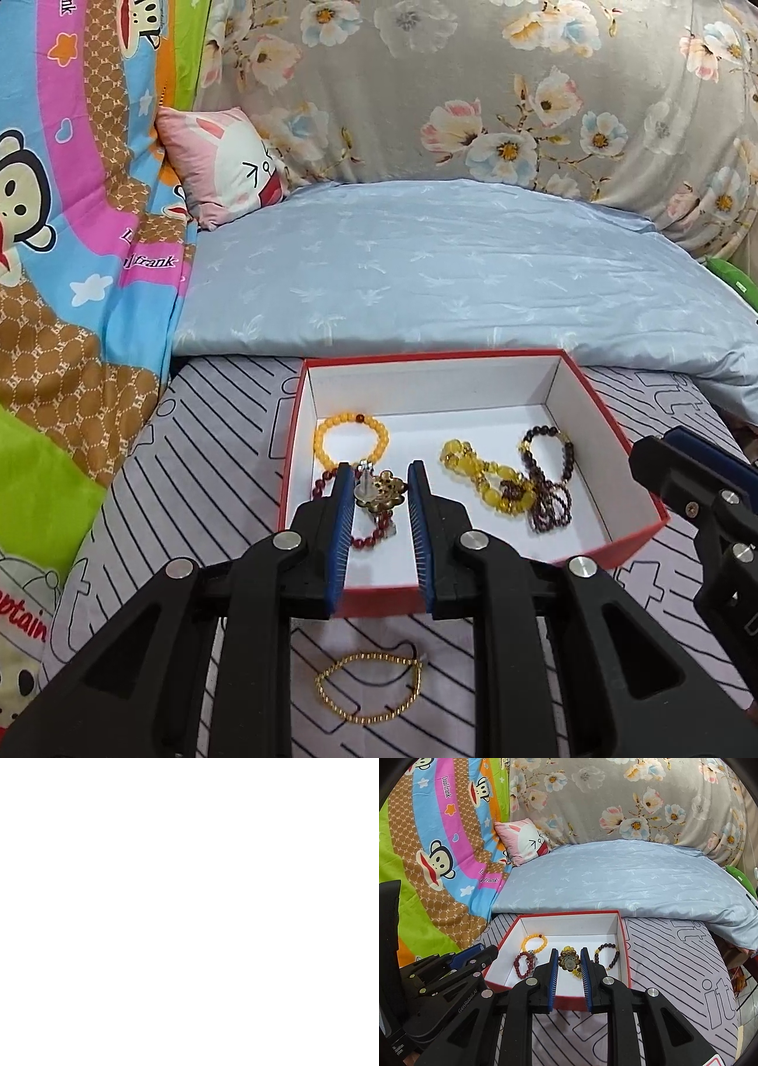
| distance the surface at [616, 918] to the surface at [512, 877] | 57.1 cm. |
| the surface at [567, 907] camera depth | 38.3 cm. |
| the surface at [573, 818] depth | 87.5 cm. |
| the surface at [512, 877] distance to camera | 67.4 cm. |
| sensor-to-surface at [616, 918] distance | 29.7 cm. |
